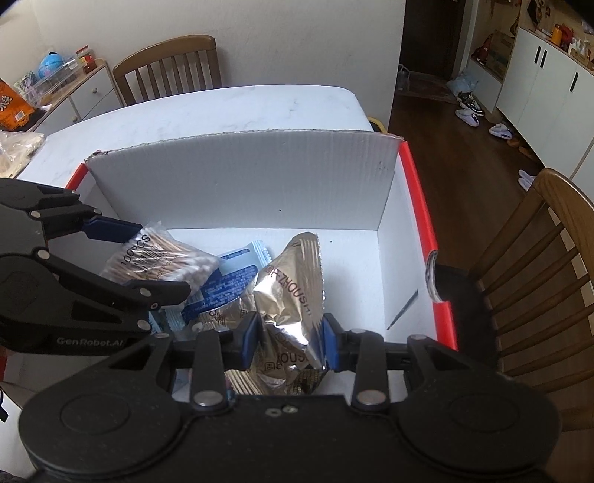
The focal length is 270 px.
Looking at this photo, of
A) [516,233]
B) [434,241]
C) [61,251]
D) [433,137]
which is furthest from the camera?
[433,137]

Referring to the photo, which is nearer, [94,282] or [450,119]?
[94,282]

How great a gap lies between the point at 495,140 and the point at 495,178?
0.571 m

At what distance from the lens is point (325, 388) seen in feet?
0.639

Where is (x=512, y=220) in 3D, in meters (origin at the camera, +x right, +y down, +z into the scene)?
(0.474, -0.075, 0.447)

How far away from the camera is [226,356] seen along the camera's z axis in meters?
0.091

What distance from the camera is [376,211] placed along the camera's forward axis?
253 millimetres

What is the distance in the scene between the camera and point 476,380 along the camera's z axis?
0.056m

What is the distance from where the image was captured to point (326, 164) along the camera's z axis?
21.7 cm

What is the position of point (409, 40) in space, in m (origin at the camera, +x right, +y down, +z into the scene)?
(1.129, -2.024, 1.849)

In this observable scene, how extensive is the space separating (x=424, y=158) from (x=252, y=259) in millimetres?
1614

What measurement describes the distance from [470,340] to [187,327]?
57.8cm

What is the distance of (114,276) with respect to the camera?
18.5 centimetres

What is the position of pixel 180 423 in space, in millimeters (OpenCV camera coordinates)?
(-23, 35, 47)

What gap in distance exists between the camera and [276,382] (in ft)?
0.437

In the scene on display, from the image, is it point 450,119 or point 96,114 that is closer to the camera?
point 96,114

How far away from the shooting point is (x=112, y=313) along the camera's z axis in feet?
0.348

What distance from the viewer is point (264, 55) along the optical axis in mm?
927

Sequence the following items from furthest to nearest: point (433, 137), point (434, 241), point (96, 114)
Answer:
1. point (433, 137)
2. point (96, 114)
3. point (434, 241)

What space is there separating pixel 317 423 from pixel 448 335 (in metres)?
0.090

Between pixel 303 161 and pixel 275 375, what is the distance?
162 mm

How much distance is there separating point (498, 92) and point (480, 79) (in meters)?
0.313

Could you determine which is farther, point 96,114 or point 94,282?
point 96,114
